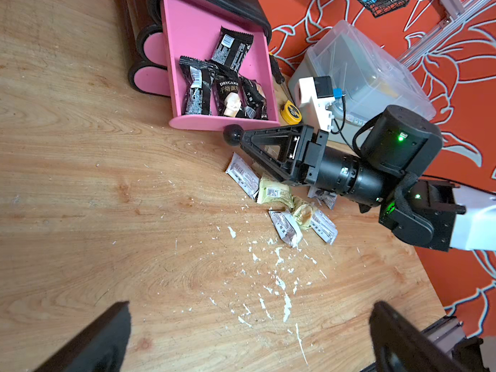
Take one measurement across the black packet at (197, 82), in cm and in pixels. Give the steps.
Real span ≈ 6.9 cm
Edge pixels: (197, 59), (197, 114)
Span in the image = 114 − 59 = 55 px
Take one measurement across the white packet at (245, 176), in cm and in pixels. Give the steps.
Real span ≈ 6.8 cm
Edge pixels: (230, 161), (257, 189)
Span in the image = √((257 − 230)² + (189 − 161)²) = 39 px
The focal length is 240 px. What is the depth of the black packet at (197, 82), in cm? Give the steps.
Distance = focal length × real span ÷ span in the image = 240 × 6.9 ÷ 55 = 30.1 cm
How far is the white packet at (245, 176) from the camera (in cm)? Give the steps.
Distance = focal length × real span ÷ span in the image = 240 × 6.8 ÷ 39 = 41.8 cm
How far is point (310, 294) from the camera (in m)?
0.409
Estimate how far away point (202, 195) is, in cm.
37.8
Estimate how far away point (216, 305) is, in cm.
31.2
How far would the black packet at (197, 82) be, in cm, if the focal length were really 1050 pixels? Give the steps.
Distance = focal length × real span ÷ span in the image = 1050 × 6.9 ÷ 55 = 131.7 cm
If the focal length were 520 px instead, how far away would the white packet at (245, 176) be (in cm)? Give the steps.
Distance = focal length × real span ÷ span in the image = 520 × 6.8 ÷ 39 = 90.7 cm
